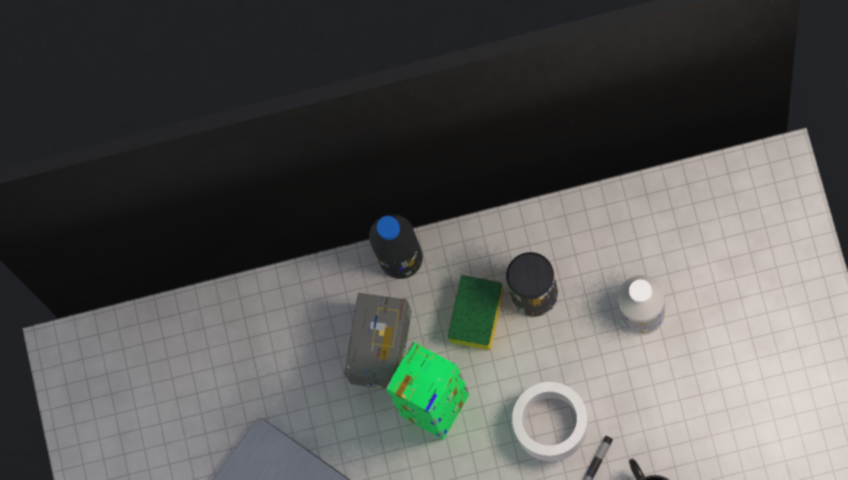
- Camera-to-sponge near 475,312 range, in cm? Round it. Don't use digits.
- Four hundred five centimetres
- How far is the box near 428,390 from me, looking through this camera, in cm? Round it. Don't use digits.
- Three hundred eighty-seven centimetres
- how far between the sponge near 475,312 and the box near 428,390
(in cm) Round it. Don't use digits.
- Twenty-two centimetres
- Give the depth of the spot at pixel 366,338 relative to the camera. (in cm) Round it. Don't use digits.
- Four hundred two centimetres
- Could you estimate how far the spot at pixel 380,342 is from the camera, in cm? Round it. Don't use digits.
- Four hundred two centimetres
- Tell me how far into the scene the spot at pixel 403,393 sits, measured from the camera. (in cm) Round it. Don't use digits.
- Three hundred eighty-seven centimetres
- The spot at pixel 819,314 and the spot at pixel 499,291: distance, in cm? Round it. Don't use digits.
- Forty-five centimetres
